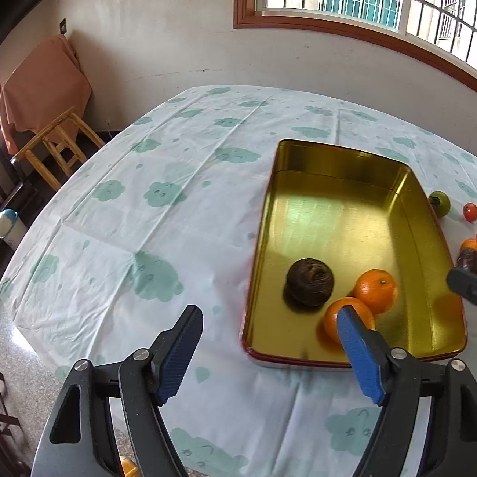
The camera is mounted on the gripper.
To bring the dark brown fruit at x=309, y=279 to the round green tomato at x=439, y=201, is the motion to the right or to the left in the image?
right

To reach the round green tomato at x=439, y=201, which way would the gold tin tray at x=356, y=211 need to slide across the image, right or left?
right

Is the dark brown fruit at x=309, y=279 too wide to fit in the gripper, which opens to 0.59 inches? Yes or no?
Yes.

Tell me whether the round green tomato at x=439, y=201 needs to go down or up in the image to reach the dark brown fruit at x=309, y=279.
down

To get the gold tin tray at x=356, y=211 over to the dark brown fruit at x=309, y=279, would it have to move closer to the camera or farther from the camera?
closer

